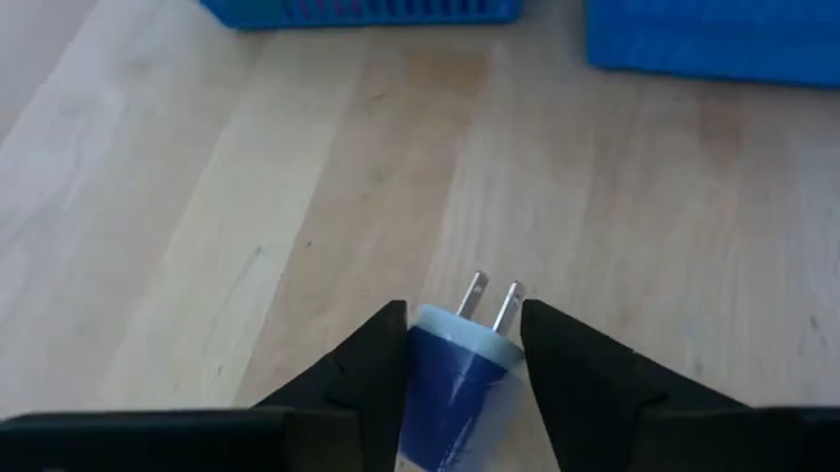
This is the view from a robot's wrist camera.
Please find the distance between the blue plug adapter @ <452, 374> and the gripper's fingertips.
1.8 centimeters.
